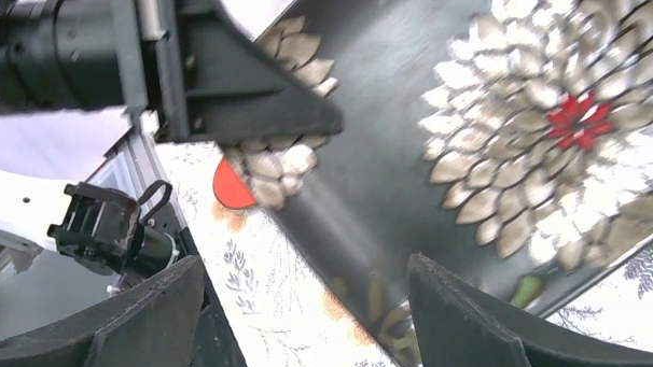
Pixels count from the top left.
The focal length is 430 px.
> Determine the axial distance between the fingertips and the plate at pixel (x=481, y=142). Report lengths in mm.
It's 77 millimetres.
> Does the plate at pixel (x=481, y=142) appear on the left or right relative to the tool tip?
Hmm, right.
